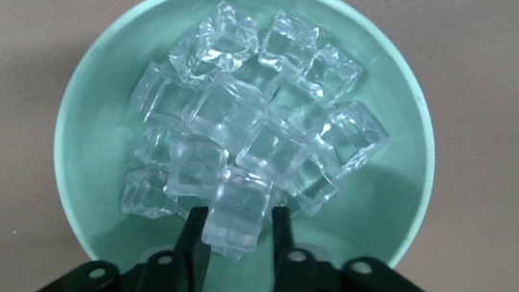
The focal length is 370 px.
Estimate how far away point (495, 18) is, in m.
0.171
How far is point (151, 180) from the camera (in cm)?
15.5
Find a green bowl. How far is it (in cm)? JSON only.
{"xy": [373, 219], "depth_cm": 14.7}
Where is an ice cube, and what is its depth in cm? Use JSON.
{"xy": [228, 34], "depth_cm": 14.3}
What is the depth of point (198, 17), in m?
0.142
